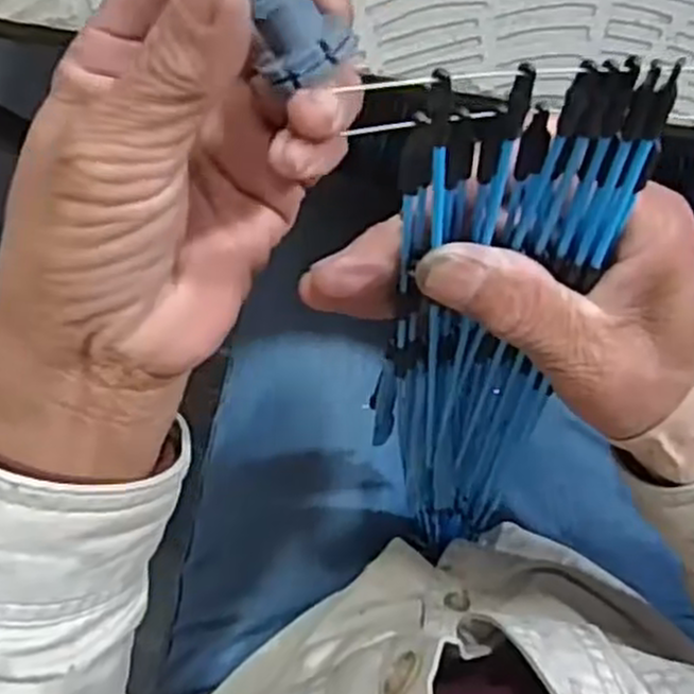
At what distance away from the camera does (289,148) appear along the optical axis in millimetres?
191

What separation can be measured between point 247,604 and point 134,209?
316 mm

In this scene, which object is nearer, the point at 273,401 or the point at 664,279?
the point at 664,279

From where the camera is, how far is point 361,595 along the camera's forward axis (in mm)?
427

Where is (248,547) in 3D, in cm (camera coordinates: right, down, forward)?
(-5.0, 10.7, 47.0)

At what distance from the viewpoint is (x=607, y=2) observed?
0.28 meters

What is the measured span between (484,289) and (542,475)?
0.31 meters

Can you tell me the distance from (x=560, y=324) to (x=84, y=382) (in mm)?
123

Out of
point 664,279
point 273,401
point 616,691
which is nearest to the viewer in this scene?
point 664,279

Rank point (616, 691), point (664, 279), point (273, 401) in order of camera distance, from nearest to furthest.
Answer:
1. point (664, 279)
2. point (616, 691)
3. point (273, 401)

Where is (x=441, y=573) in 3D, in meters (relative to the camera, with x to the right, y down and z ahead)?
(0.049, 0.110, 0.412)

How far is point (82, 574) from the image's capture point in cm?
25.2

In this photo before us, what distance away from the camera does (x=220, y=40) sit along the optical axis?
173mm

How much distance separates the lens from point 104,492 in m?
0.24

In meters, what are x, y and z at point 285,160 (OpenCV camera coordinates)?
(-0.013, -0.043, 0.190)

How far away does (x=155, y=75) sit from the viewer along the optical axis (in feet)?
0.59

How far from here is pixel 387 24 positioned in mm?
287

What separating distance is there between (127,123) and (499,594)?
0.30 m

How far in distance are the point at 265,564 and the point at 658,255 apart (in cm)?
32.3

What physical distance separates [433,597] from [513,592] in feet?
0.13

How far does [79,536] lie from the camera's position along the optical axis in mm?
244

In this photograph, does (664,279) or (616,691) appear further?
(616,691)
